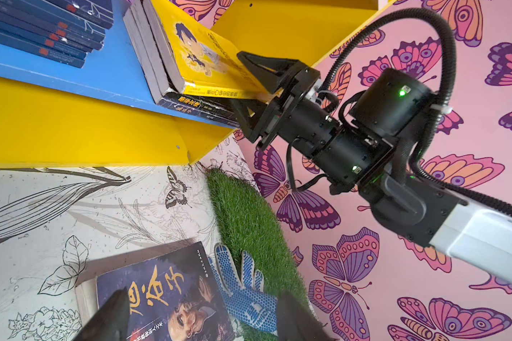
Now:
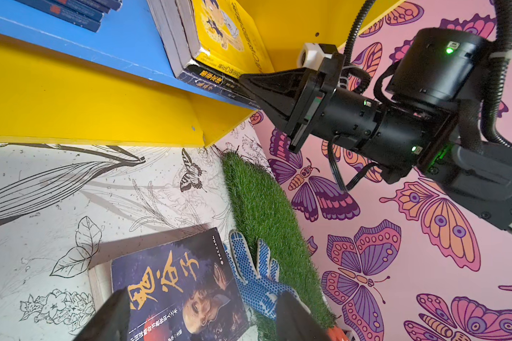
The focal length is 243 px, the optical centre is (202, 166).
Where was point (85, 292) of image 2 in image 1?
[72, 308]
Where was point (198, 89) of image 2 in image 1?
[178, 112]
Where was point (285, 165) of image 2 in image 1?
[269, 178]
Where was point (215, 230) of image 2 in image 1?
[199, 244]
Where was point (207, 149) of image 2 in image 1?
[192, 166]
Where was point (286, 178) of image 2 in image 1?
[271, 191]
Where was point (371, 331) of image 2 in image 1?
[357, 337]
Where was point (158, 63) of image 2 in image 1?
[139, 91]
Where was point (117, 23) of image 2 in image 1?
[100, 57]
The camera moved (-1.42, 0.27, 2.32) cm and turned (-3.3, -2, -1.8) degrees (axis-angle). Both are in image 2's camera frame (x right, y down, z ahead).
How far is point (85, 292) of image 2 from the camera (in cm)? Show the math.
Match in image 1: (72, 308)
Lens distortion: small, but non-square pixels can throw off triangulation
Depth by eye ≈ 24.7 cm
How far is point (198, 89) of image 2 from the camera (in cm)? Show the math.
Match in image 1: (178, 112)
Lens distortion: small
Without the rotation = (178, 112) rotated by (3.3, 2, 1.8) degrees = (188, 97)
Shift in x = 188 - 198 = -10 px
Pixels from centre = 188 - 202 = -14 px
Depth = (focal length * move right - pixels from centre * move ahead) / shift = (243 * (-1.42) - (-14) * 2.32) / (-10) = (-345.06 - (-32.48)) / (-10) = -312.58 / (-10) = 31.3 cm
